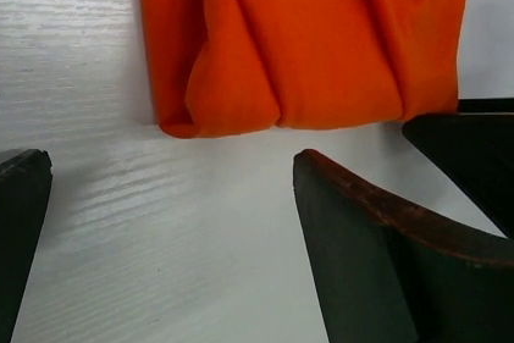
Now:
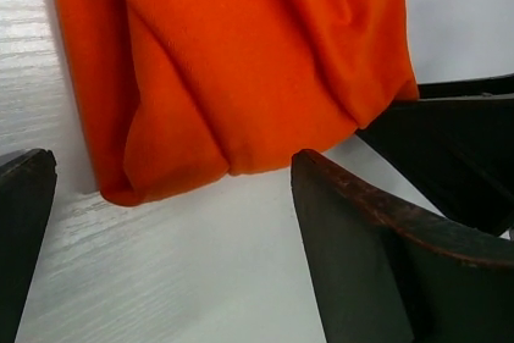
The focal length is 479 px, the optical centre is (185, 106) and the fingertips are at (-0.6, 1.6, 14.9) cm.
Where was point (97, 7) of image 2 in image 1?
out of view
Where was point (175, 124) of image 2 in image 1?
[238, 65]
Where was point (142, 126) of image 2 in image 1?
[206, 63]
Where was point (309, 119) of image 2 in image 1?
[361, 82]
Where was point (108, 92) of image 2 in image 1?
[175, 29]
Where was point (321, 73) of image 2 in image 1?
[379, 38]
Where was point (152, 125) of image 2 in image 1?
[215, 63]
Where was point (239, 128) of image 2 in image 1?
[295, 81]
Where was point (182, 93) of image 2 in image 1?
[246, 37]
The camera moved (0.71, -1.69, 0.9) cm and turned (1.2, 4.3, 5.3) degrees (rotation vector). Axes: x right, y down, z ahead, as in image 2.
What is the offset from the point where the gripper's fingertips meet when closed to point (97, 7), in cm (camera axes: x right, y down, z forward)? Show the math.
Same point in image 1: out of view, so can't triangulate
Estimated depth: about 15.2 cm
Right of the camera = (x - centre x) * depth / focal length = (97 - 185) * 15.2 / 479 = -2.8 cm
Down from the camera = (y - centre y) * depth / focal length = (7 - 106) * 15.2 / 479 = -3.1 cm
Offset = (right, down, depth) - fingertips = (-2.8, -3.1, 15.2) - (-0.6, 1.6, 14.9) = (-2.2, -4.7, 0.3) cm
Between the fingers? no
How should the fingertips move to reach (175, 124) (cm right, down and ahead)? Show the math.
Same point in image 1: (238, 65)
Lens distortion: small
With the camera's turn undone = (238, 65) rotated by (-1.2, -4.3, -5.3) degrees = (198, 72)
Shift in y = 72 - 124 = -52 px
Pixels from centre = 72 - 106 = -34 px
Depth = (focal length * move down - pixels from centre * move ahead) / shift = (479 * (-1.69) - (-34) * 0.9) / (-52) = (-809.51 - (-30.6)) / (-52) = -778.91 / (-52) = 15.0 cm
Right of the camera = (x - centre x) * depth / focal length = (175 - 185) * 15.0 / 479 = -0.3 cm
Down from the camera = (y - centre y) * depth / focal length = (124 - 106) * 15.0 / 479 = 0.6 cm
Offset = (right, down, depth) - fingertips = (-0.3, 0.6, 15.0) - (-0.6, 1.6, 14.9) = (0.3, -1.0, 0.1) cm
Between the fingers? maybe
